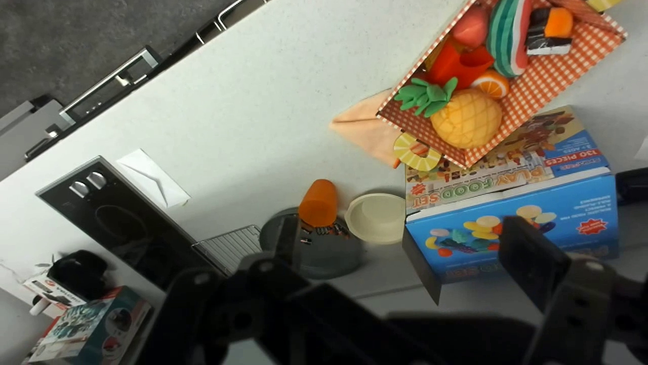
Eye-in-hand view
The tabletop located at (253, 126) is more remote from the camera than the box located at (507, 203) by 21.3 cm.
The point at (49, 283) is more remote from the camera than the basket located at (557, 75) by 71.6 cm.
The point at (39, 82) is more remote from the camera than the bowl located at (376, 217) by 109.6 cm.
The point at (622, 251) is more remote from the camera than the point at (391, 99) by 9.5 cm.
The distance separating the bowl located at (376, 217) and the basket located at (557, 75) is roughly 44.8 cm.
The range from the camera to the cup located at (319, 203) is 74.4 cm.
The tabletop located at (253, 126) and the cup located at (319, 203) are 20.3 cm apart.
